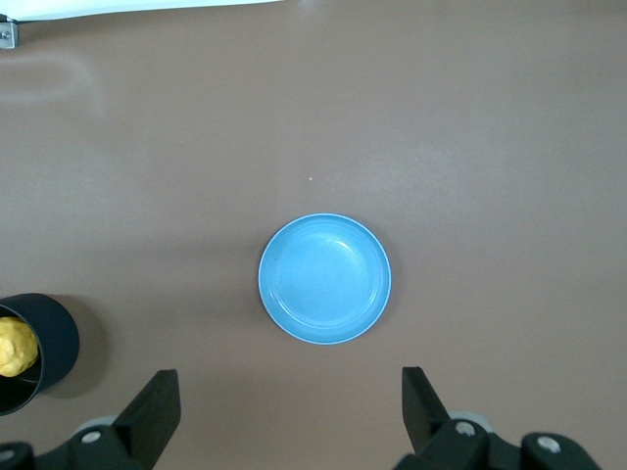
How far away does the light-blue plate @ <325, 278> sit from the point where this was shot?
Around 583 mm.

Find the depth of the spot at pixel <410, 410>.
I'd estimate 136 mm.

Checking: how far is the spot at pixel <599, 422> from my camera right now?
577 mm, roughly.

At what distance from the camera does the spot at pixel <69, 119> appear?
About 603 mm.

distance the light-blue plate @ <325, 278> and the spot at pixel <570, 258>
Best guess: 369 mm.

